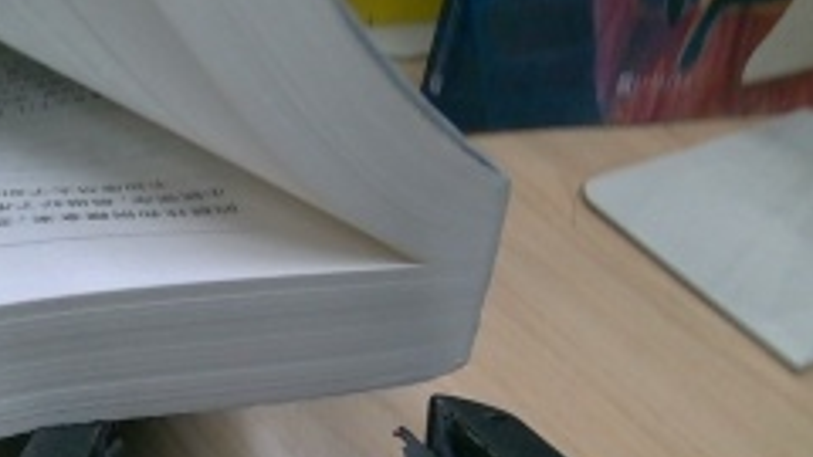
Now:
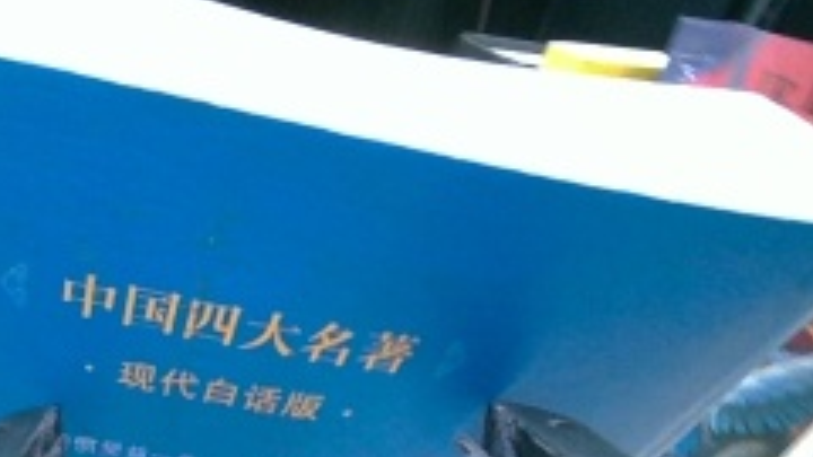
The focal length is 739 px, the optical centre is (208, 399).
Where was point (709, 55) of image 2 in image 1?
out of view
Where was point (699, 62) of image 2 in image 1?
out of view
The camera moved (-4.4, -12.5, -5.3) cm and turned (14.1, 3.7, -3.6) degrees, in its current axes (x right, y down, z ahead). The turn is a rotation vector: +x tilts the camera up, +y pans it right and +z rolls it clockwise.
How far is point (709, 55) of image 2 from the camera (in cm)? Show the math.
In image 1: out of view, so can't triangulate
Depth by eye ≈ 21.1 cm
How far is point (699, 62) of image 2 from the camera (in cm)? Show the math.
In image 1: out of view, so can't triangulate
Depth by eye ≈ 21.2 cm
